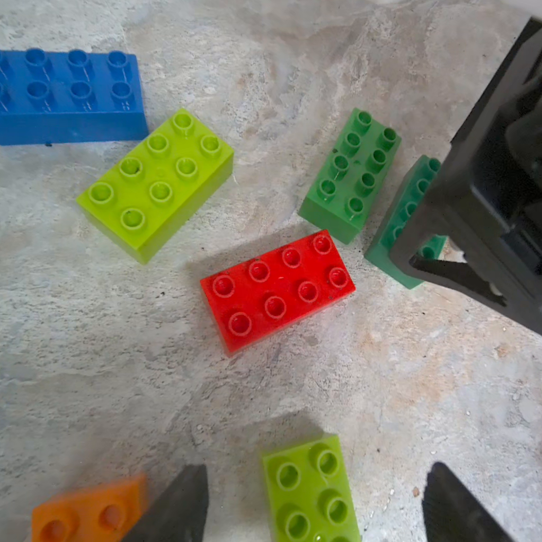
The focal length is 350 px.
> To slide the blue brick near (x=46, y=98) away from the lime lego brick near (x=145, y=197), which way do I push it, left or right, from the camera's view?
left
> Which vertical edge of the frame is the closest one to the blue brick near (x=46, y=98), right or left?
left
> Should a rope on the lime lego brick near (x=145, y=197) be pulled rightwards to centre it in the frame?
yes
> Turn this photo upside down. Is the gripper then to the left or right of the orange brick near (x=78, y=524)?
left
